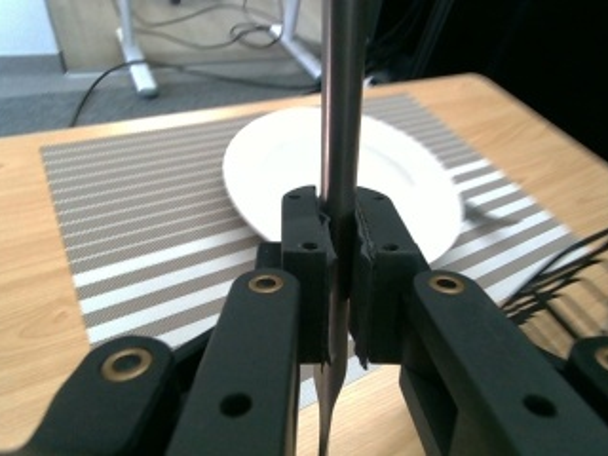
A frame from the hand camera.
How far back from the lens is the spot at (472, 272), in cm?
35.9 centimetres
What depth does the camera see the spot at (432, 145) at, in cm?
48.6 centimetres
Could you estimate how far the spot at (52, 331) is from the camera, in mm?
259 millimetres
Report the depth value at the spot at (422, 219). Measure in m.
0.358 metres
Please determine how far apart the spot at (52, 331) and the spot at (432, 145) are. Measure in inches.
16.5 inches
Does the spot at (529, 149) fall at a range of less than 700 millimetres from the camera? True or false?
true
